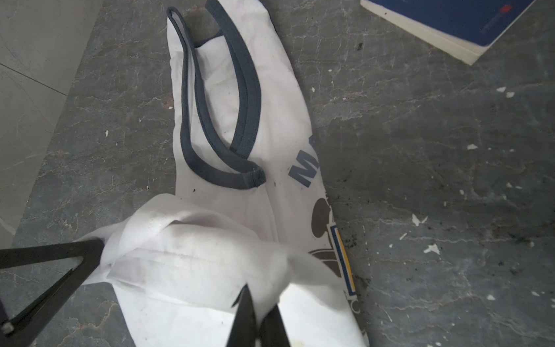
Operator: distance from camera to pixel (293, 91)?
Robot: Looks like 253 mm.
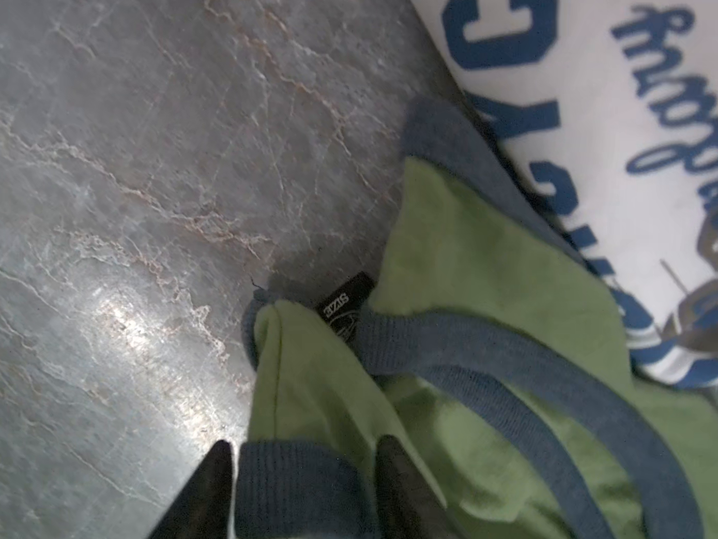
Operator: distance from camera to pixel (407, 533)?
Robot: Looks like 67 mm.
